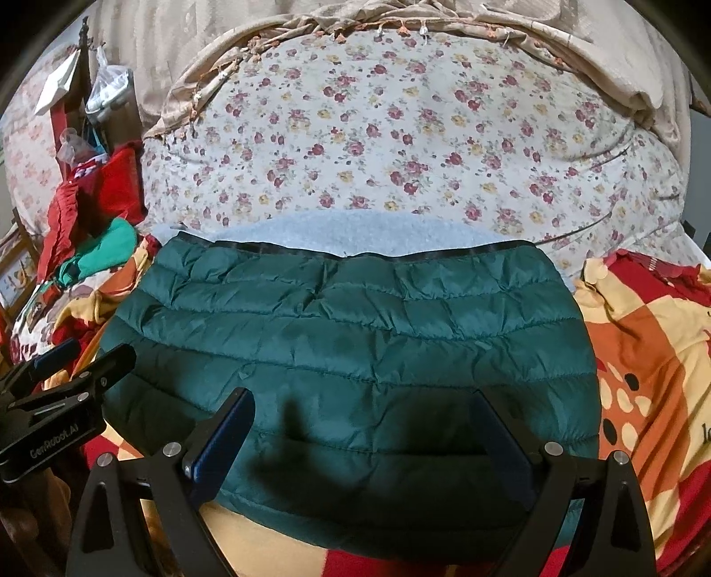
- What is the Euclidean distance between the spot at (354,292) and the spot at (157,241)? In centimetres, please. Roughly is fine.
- 57 centimetres or so.
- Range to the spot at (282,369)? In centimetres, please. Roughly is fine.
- Close to 16 centimetres.
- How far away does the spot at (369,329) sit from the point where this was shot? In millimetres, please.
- 185 millimetres or so.
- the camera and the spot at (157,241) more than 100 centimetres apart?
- No.
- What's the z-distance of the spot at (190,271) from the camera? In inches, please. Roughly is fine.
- Roughly 10 inches.
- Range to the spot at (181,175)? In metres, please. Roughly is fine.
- About 0.56 metres.
